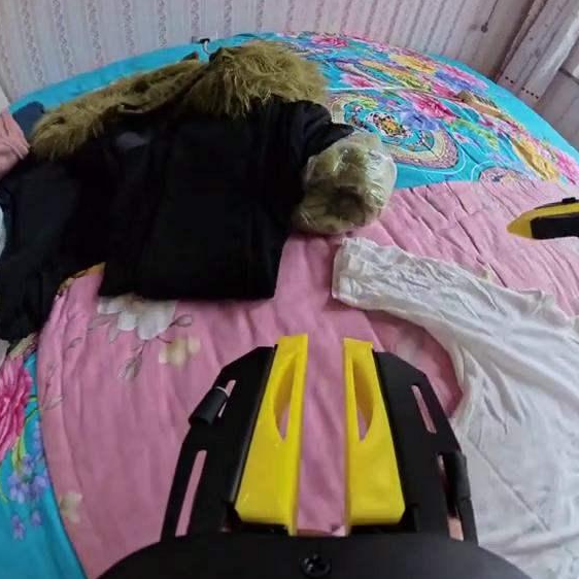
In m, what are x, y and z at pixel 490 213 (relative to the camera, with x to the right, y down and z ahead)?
(0.358, -0.152, 0.441)

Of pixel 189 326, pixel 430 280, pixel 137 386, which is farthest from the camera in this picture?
pixel 430 280

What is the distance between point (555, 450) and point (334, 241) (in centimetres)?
40.0

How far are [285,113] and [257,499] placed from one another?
1.304 feet

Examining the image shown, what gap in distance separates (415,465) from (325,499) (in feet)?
0.65

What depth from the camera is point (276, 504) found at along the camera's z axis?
2.19 inches

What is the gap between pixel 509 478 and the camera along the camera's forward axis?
0.669ft

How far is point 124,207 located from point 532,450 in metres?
0.57

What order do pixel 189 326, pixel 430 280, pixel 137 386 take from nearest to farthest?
pixel 137 386 → pixel 189 326 → pixel 430 280

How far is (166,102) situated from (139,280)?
0.28m

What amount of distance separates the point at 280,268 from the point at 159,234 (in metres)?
0.15

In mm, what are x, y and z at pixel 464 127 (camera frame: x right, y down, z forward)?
(459, -471, 649)

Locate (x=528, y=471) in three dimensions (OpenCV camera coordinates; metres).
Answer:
(0.267, 0.196, 0.207)

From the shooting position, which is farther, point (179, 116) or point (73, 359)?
point (179, 116)

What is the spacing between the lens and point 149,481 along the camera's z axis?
8.18 inches

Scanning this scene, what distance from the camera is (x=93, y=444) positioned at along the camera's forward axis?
0.22 metres

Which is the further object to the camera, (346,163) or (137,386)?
(346,163)

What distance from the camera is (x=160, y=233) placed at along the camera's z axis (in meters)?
0.32

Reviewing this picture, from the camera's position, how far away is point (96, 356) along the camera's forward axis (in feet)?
0.90

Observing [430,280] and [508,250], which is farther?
[508,250]

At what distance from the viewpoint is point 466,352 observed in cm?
28.1

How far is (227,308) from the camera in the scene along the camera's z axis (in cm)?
30.7

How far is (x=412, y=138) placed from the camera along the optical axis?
21.81 inches
